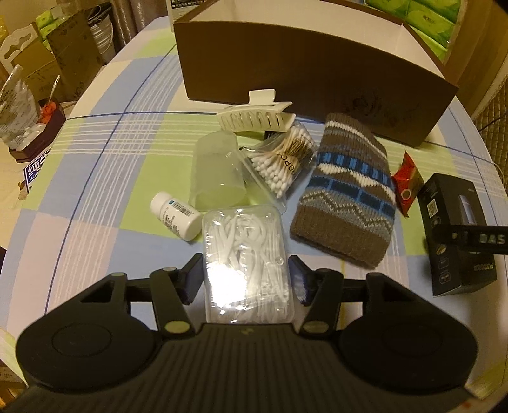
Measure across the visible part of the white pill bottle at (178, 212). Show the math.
Actual size ≈ 2.7 cm
Edges: (168, 228), (185, 202)
Size in the image = √((185 - 168)² + (228 - 202)²) = 31 px
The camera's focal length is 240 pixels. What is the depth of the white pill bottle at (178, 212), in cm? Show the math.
Depth = focal length × actual size / size in the image = 240 × 2.7 / 31 = 20.9 cm
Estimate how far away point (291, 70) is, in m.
0.231
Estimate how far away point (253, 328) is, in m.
0.060
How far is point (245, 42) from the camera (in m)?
0.211
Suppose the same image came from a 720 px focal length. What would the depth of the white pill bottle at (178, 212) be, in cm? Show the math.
Depth = focal length × actual size / size in the image = 720 × 2.7 / 31 = 62.7 cm
